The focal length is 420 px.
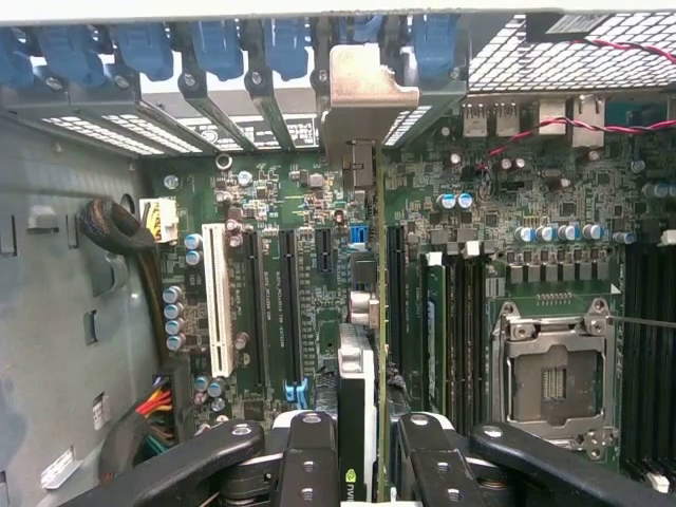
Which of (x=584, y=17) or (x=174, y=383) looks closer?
(x=584, y=17)

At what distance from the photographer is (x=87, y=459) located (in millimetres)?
173

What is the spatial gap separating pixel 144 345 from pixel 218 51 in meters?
0.17

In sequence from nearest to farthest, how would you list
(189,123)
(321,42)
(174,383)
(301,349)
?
(321,42) < (189,123) < (174,383) < (301,349)

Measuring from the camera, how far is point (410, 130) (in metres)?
0.19

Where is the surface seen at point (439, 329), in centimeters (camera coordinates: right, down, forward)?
(5.4, 3.7, 21.8)

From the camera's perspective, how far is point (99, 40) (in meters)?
0.12

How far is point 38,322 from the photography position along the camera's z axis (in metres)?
0.15

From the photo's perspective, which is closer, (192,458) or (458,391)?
(192,458)

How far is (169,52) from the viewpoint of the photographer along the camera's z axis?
0.390ft

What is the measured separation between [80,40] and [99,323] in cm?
12.4

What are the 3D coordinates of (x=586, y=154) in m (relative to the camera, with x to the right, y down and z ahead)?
(0.140, -0.058, 0.230)

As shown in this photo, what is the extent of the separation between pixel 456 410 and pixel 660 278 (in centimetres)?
14.5

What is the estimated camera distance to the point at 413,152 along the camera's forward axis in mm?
237

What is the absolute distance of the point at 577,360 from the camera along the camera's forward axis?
0.817 ft

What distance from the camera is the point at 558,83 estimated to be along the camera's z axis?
0.19 metres

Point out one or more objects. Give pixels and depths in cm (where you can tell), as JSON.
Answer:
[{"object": "processor socket", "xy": [555, 381], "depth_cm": 25.1}, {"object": "gpu", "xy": [361, 318]}, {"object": "green motherboard", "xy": [318, 210], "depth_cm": 23.9}]

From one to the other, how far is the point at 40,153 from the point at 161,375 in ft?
0.41
